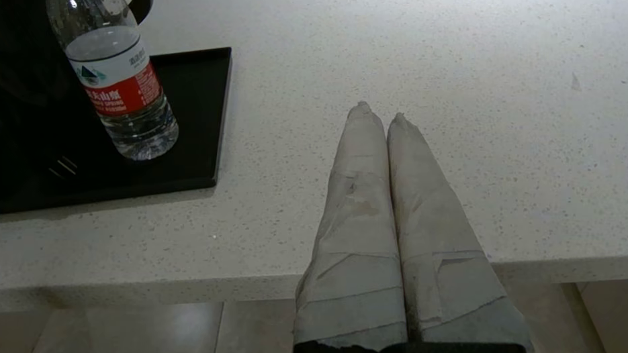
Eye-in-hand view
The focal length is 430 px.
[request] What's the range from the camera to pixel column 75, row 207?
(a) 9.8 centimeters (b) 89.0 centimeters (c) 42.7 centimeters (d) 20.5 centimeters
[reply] (c)
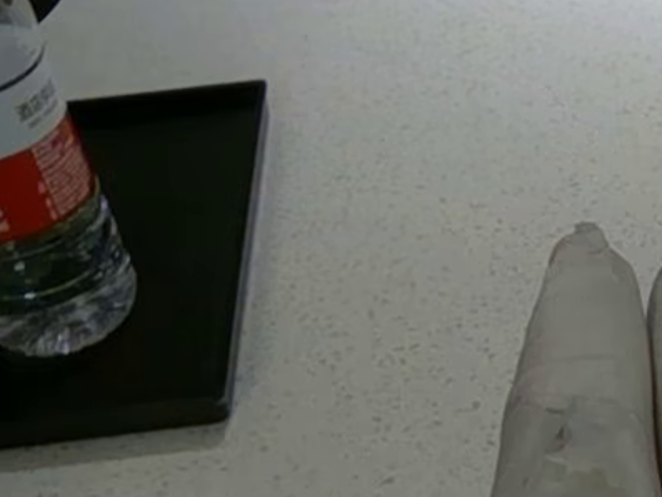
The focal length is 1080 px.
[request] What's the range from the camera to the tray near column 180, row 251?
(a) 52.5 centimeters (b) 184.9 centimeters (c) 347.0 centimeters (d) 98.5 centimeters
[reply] (a)
